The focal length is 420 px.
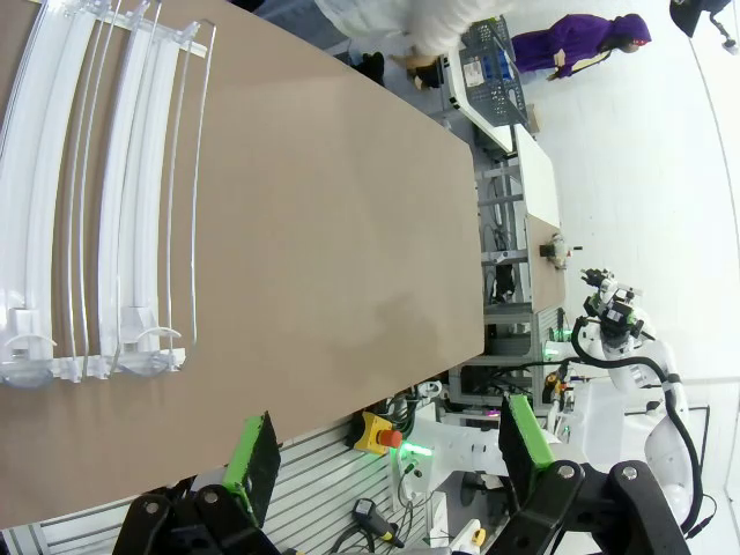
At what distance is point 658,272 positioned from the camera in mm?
3106

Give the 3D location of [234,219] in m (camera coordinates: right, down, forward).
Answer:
(-0.165, -0.079, 0.484)

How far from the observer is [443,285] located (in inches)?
36.97

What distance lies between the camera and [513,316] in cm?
237.0

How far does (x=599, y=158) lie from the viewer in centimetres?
343.3

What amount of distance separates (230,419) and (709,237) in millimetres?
3917

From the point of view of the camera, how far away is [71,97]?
304mm

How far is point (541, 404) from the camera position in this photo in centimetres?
238.4

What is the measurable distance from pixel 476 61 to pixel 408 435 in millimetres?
1091

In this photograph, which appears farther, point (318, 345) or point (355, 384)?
point (355, 384)

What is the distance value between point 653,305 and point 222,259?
12.377 feet

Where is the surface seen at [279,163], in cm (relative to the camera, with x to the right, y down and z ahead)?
(-12.6, -16.5, 54.9)

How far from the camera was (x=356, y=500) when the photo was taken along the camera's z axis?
85.3 centimetres

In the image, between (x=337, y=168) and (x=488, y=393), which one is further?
(x=488, y=393)

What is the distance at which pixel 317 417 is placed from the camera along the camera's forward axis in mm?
583

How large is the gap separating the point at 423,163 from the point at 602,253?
3.232 metres

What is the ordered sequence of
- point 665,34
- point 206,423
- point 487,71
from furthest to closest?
point 665,34 > point 487,71 > point 206,423

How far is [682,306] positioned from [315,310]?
365.9 cm

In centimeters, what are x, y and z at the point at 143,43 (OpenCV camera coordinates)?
(-25.4, -26.9, 36.6)

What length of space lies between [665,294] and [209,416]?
3809mm

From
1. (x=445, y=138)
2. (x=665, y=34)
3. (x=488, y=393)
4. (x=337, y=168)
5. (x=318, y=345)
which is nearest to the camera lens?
(x=318, y=345)

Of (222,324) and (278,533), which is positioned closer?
(222,324)

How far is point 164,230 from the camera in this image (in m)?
0.407
